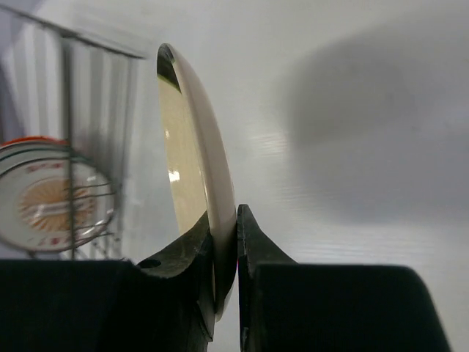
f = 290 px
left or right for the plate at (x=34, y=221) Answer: left
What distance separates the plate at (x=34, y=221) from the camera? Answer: 44.4 cm
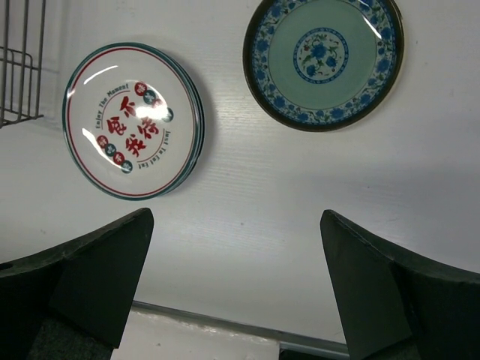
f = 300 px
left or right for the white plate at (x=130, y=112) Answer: left
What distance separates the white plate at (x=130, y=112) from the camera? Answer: 34.9 cm
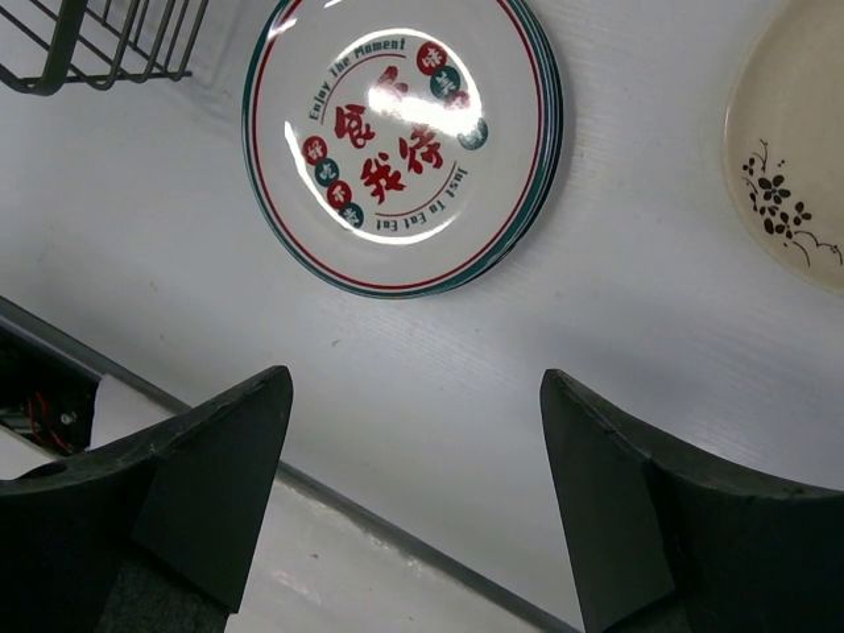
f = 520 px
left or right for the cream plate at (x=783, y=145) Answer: right
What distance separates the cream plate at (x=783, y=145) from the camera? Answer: 22.7 cm
